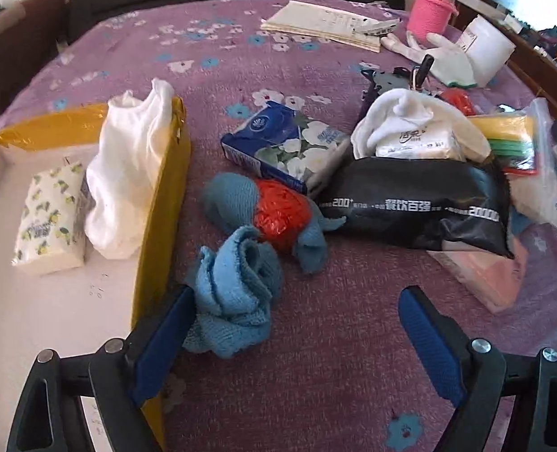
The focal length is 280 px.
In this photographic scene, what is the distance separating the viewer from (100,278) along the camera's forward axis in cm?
13.6

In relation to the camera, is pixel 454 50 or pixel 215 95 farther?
pixel 454 50

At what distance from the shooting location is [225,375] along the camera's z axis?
0.395 feet

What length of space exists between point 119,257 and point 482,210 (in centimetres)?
19.6

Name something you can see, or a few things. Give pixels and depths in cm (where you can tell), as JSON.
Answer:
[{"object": "white cloth", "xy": [129, 174], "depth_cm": 13.8}, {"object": "black pack", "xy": [420, 206], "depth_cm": 12.6}, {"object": "yellow box", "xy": [165, 197], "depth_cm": 13.1}, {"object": "red mesh ball", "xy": [281, 215]}, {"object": "floral tissue pack", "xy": [286, 143], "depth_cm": 16.9}, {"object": "rolled blue knit cloth", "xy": [234, 291], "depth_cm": 9.8}]

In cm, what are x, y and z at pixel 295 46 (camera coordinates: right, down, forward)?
(1.9, -23.7, 30.9)

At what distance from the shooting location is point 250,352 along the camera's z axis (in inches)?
5.03

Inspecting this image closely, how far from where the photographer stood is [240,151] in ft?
0.561

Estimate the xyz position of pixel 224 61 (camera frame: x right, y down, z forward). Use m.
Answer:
(-0.065, -0.185, 0.269)

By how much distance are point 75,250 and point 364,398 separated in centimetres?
17.6

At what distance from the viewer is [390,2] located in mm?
1006

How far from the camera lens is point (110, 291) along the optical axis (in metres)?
0.133

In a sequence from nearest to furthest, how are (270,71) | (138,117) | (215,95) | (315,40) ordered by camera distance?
(138,117) < (215,95) < (270,71) < (315,40)

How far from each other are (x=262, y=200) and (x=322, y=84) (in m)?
0.186

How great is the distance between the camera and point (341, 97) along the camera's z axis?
0.246 m

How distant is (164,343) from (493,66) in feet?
1.643

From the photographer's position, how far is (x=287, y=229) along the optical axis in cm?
13.4

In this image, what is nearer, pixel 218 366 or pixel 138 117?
pixel 218 366
